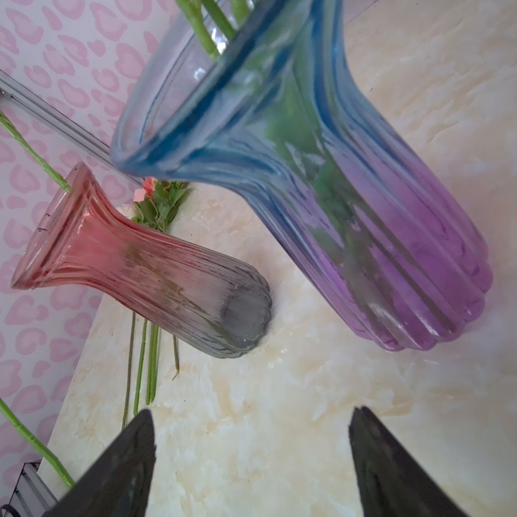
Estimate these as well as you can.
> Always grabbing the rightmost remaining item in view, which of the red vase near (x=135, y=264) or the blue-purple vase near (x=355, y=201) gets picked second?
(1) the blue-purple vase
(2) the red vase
2
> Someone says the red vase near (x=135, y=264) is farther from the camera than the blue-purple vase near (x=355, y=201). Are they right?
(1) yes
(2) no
1
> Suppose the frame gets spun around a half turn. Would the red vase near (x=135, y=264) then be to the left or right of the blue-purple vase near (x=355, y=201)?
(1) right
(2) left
1
